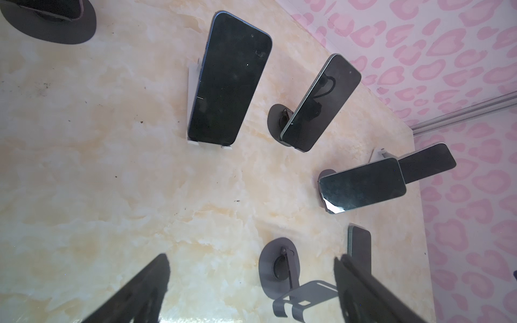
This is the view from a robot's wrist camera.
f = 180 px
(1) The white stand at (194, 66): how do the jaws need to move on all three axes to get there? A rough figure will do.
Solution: Left 9 centimetres, up 8 centimetres and forward 27 centimetres
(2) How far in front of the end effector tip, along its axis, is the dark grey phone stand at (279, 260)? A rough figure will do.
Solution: 13 centimetres
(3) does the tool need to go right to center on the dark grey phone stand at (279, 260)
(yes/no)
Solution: Yes
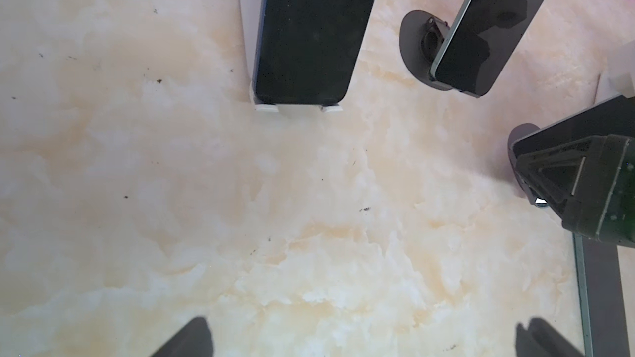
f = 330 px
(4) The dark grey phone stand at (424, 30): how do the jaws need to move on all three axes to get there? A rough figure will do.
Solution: Right 7 centimetres, up 3 centimetres and forward 30 centimetres
